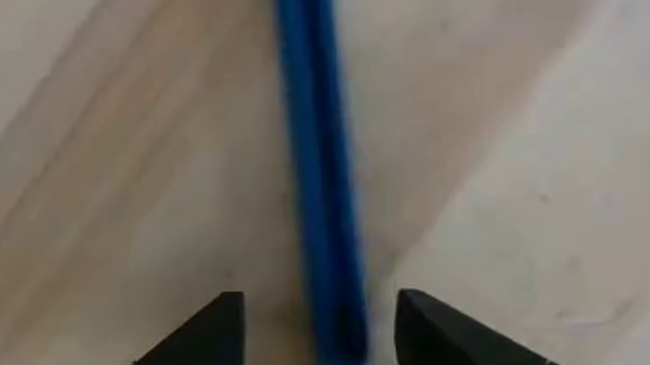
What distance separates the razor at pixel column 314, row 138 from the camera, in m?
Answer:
0.105
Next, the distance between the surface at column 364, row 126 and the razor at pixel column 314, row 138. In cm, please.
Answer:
0.9
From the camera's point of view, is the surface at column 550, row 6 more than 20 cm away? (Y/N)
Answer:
N
